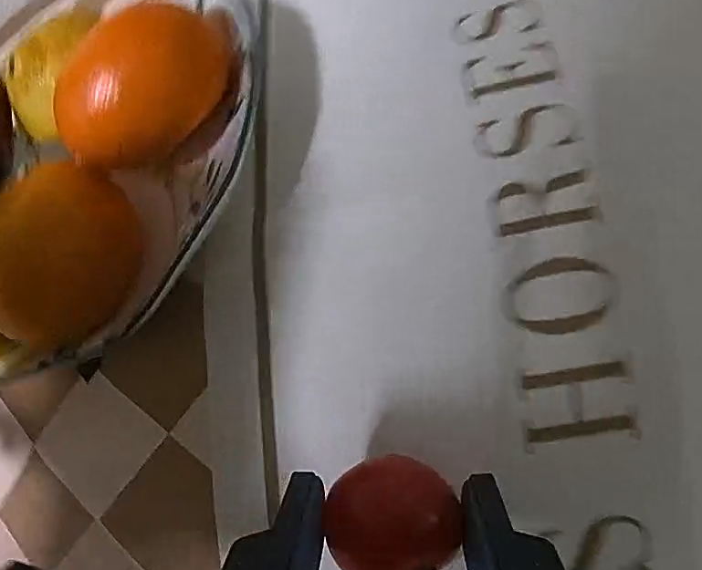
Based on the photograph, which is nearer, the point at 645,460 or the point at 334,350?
the point at 645,460

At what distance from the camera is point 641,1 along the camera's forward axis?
148 millimetres

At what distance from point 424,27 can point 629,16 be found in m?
0.068

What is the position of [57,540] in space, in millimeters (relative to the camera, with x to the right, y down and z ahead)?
(-122, 100, 190)

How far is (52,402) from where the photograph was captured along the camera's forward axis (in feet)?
0.683

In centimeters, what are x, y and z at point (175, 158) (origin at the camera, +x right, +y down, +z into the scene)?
(-6.4, -4.7, 19.6)

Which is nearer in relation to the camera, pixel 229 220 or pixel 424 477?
pixel 424 477

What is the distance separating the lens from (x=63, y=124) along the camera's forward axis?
160 millimetres

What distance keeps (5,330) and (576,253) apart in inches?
6.87

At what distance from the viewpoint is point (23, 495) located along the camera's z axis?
0.676 feet

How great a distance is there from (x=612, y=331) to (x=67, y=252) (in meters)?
0.152

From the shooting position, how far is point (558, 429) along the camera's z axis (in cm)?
12.7

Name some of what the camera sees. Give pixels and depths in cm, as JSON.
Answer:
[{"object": "mat", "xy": [578, 238], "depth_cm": 13.8}, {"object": "nearer-to-plate tomato", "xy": [392, 534], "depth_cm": 10.7}]

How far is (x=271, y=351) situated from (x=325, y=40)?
115 mm

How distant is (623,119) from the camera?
14.1 centimetres

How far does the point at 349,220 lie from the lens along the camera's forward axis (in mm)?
169

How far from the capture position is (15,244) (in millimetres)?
151

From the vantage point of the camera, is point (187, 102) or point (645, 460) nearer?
point (645, 460)
